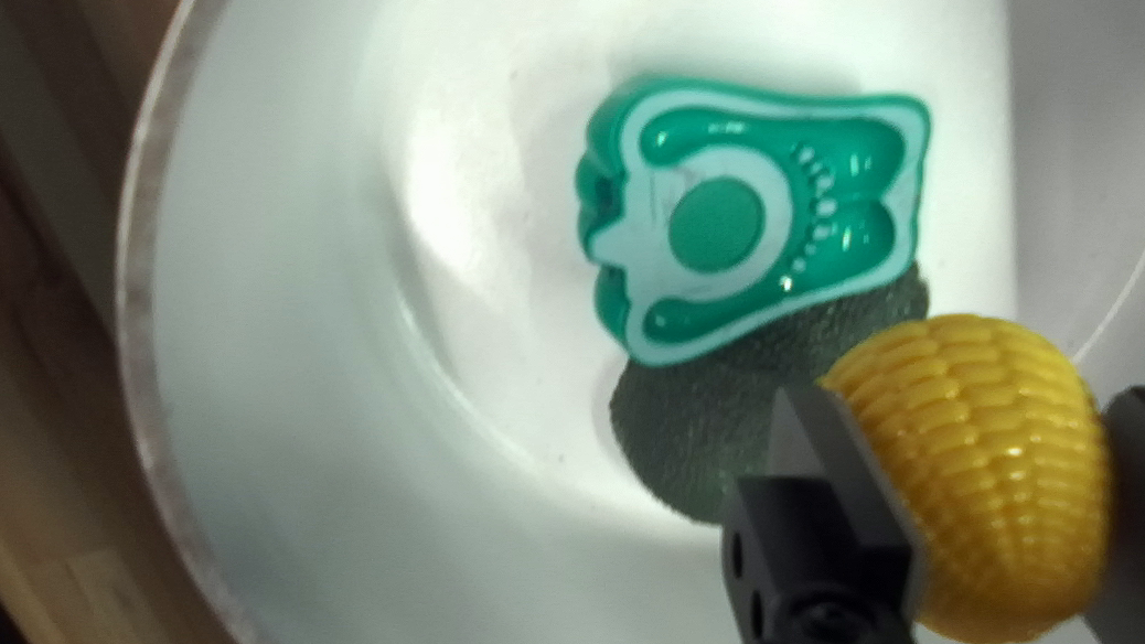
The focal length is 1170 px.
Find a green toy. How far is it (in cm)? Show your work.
Pixel: (749, 189)
Opposite edges: (581, 215), (915, 242)
Apparent span = √((915 - 581)² + (242 - 215)²) = 335 px
True span ≈ 6.0 cm
Distance from the camera = focal length × true span / apparent span = 1170 × 6.0 / 335 = 21.0 cm
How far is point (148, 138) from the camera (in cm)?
13.5
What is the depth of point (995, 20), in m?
0.199
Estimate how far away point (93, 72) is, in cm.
29.6
